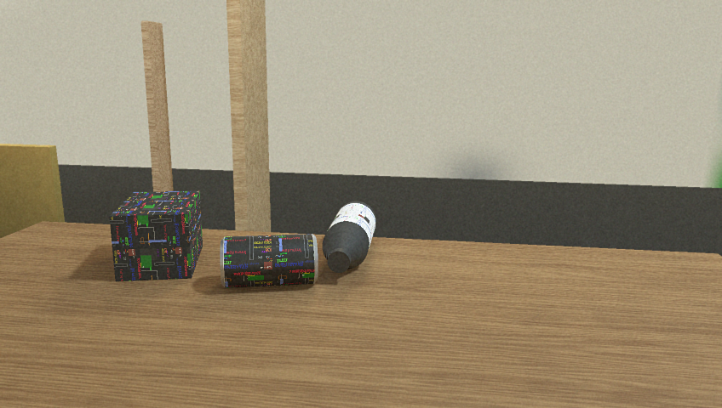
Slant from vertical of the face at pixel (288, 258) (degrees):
21
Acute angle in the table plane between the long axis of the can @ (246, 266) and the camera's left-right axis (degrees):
9
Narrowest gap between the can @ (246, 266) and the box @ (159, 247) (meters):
0.044
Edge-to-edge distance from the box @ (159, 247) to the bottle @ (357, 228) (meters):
0.178
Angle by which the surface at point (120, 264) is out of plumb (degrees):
0
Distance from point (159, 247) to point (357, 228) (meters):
0.266
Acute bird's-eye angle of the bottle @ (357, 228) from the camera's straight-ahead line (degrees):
6
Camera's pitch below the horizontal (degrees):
14
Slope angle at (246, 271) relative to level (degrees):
86
